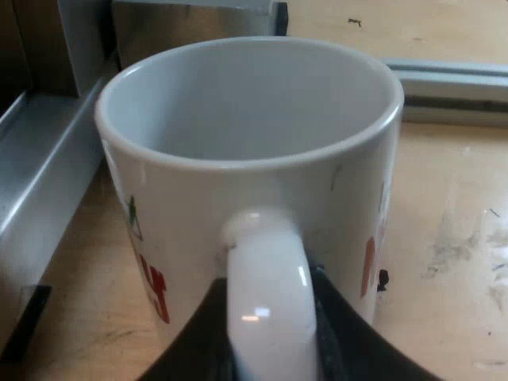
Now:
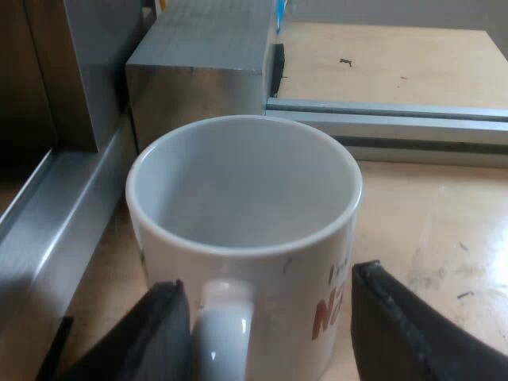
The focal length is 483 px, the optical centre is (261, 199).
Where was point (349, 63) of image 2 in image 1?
[358, 23]
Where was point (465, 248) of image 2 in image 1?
[497, 215]
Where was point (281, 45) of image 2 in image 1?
[284, 4]
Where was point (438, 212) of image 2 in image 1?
[464, 176]
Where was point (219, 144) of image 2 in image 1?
[222, 79]
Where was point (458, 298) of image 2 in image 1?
[493, 270]
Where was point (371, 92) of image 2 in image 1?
[383, 52]
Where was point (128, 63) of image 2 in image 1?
[114, 2]
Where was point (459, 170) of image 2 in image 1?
[484, 132]
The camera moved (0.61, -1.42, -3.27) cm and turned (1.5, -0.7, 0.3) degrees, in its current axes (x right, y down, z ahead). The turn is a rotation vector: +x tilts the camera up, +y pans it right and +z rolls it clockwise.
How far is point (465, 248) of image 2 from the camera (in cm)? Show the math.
Match in image 1: (497, 215)
Lens distortion: small
With the camera's turn undone = (497, 215) rotated by (-1.5, 0.7, -0.3) degrees = (505, 227)
Disparity in x = 505 − 465 = 40 px
Pixels from centre = 505 − 261 = 244 px
Depth = (focal length × move right − pixels from centre × move ahead) ÷ disparity = (483 × 0.61 − 244 × (-3.27)) ÷ 40 = (294.63 − (-797.88)) ÷ 40 = 1092.51 ÷ 40 = 27.3 cm
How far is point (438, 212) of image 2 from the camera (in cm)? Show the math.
Match in image 1: (464, 176)
Lens distortion: small
With the camera's turn undone = (464, 176) rotated by (-1.5, 0.7, -0.3) degrees = (471, 187)
Disparity in x = 471 − 438 = 33 px
Pixels from centre = 471 − 261 = 210 px
Depth = (focal length × move right − pixels from centre × move ahead) ÷ disparity = (483 × 0.61 − 210 × (-3.27)) ÷ 33 = (294.63 − (-686.7)) ÷ 33 = 981.33 ÷ 33 = 29.7 cm
